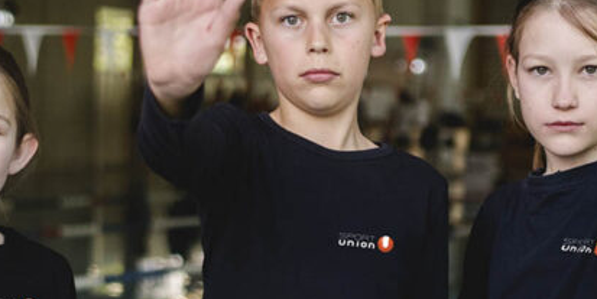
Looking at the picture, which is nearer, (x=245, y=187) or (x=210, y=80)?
(x=245, y=187)

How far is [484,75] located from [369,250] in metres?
20.2

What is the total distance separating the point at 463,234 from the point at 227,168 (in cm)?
866

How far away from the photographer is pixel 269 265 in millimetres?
1386

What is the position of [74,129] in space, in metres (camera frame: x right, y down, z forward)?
(-3.29, -0.29, 15.25)

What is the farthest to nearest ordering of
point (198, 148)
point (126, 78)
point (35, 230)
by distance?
1. point (126, 78)
2. point (35, 230)
3. point (198, 148)

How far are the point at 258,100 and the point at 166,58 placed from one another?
15660mm

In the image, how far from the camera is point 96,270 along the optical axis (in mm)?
7113

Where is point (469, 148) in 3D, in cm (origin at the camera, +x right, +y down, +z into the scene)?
(255, -2, 1540)

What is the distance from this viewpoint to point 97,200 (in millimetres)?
11912

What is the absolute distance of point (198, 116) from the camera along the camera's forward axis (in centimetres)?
124

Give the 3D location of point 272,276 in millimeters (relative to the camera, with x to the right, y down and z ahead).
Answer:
(-35, 171, 1385)

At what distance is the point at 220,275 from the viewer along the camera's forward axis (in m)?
1.41

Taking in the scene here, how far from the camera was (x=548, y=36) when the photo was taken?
4.93 ft

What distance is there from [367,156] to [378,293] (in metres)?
0.19

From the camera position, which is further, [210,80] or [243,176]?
[210,80]

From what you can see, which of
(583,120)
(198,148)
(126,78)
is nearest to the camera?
(198,148)

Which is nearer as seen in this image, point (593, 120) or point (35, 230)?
point (593, 120)

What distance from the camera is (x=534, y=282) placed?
58.9 inches

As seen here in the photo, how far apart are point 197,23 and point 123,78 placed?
15107mm

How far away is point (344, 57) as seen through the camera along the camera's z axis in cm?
139

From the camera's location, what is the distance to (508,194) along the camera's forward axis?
1.62 metres

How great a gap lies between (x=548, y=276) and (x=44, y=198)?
10.6 metres
